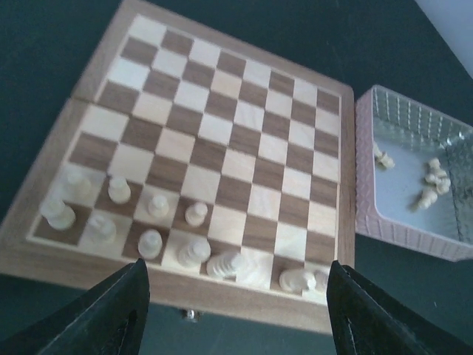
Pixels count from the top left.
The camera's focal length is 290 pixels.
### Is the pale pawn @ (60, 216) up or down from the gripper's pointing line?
down

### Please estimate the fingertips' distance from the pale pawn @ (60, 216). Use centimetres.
16.0 cm

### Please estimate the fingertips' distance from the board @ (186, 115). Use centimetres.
20.8 cm

